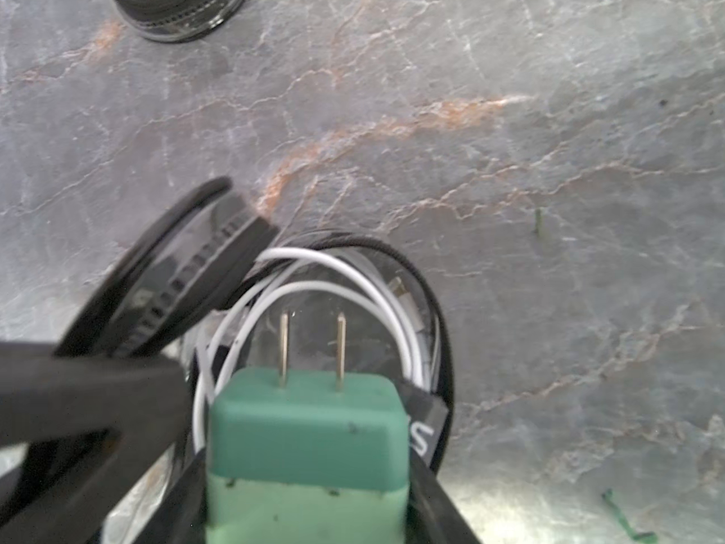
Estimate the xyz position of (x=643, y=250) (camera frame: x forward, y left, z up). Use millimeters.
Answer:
(140, -90, 7)

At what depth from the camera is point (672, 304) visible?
0.139 metres

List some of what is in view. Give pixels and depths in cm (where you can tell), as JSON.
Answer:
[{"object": "teal charger block", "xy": [309, 454], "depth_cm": 7.2}, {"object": "open black-rimmed round case", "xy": [432, 337], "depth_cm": 14.2}, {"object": "coiled white cable", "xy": [344, 272]}]

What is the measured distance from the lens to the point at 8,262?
16.0cm

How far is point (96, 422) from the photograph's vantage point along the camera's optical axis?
60 mm

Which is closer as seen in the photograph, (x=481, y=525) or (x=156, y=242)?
(x=156, y=242)

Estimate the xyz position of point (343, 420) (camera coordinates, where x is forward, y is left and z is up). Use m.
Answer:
(0.073, 0.004, -0.026)

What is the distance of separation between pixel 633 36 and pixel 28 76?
26.2 cm

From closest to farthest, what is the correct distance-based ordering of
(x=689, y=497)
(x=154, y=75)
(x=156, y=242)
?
(x=156, y=242) → (x=689, y=497) → (x=154, y=75)

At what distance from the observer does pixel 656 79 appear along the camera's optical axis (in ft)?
0.467

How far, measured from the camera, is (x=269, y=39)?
154mm

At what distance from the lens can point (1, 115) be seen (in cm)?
16.4

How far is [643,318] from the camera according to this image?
5.49 inches

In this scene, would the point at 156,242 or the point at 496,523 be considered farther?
the point at 496,523

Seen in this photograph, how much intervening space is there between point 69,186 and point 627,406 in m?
0.237

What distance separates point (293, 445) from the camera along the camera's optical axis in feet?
0.236

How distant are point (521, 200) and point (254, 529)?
0.412 feet
